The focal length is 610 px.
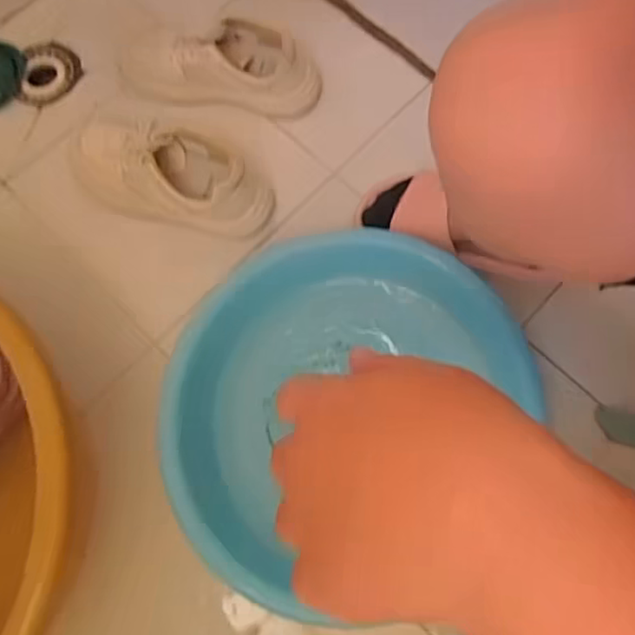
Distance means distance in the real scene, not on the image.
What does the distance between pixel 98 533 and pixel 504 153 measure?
59.8 centimetres

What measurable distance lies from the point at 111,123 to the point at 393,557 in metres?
0.689

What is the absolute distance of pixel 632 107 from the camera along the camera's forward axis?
248mm

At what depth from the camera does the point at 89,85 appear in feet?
2.685

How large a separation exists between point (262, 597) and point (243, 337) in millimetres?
247

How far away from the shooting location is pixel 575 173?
0.264 metres

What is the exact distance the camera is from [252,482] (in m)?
0.705

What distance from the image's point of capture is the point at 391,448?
20.3 centimetres

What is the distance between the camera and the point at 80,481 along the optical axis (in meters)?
0.703

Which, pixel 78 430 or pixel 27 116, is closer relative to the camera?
pixel 78 430

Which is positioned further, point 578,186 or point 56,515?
point 56,515

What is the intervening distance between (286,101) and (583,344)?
47.0 centimetres

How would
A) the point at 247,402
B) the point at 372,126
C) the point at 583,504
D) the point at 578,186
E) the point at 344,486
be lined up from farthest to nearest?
1. the point at 372,126
2. the point at 247,402
3. the point at 578,186
4. the point at 344,486
5. the point at 583,504

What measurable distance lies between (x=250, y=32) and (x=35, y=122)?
0.307m

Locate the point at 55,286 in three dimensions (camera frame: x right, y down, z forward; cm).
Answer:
(-30.9, -4.0, 76.6)

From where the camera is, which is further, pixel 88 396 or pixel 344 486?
pixel 88 396

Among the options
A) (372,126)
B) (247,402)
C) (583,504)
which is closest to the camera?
(583,504)

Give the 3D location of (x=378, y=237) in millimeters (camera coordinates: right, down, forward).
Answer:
(63, -83, 623)

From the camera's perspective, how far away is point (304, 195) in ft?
2.495

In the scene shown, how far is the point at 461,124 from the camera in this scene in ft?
0.907

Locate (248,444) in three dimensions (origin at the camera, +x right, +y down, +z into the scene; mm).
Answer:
(-73, 135, 695)

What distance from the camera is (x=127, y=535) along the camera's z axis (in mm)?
697

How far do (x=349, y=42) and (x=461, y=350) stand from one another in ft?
1.438
